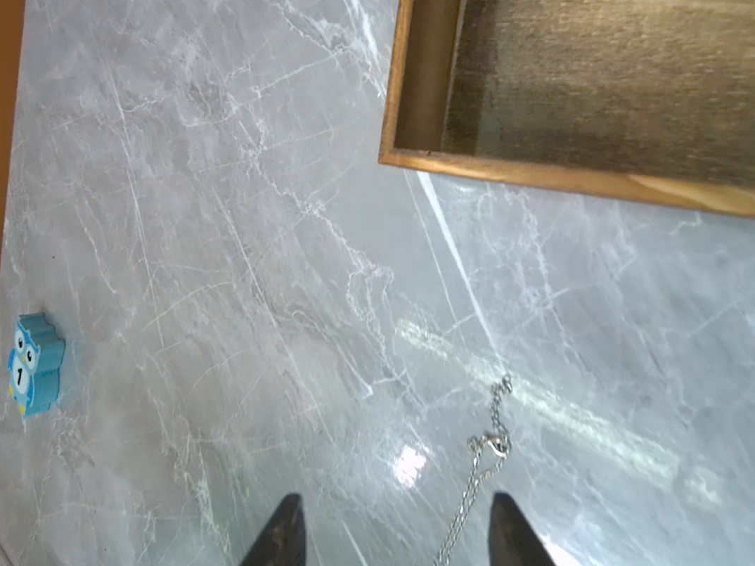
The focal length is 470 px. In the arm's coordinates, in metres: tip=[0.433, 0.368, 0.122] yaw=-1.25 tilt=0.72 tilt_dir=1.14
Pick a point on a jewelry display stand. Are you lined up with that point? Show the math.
Jewelry display stand: pixel (429, 21)
Spot straight below the gripper: (544, 392)
Gap right in the image ≈ -0.035 m
Gap up in the image ≈ 0.131 m
Image right, in the arm's axes = (cos(yaw), sin(yaw)) = (cos(-1.25), sin(-1.25)) = (0.315, -0.949)
Image up, in the arm's axes = (-sin(yaw), cos(yaw)) = (0.949, 0.315)
Move = gap right * image right + gap up * image up = -0.035 * (0.315, -0.949) + 0.131 * (0.949, 0.315) = (0.113, 0.074) m
Target = tip + move = (0.433, 0.368) + (0.113, 0.074) = (0.546, 0.442) m
Length of the move = sqrt(0.113^2 + 0.074^2) = 0.135 m
Lined up (within 0.02 m)? 0.135 >= 0.02, so no
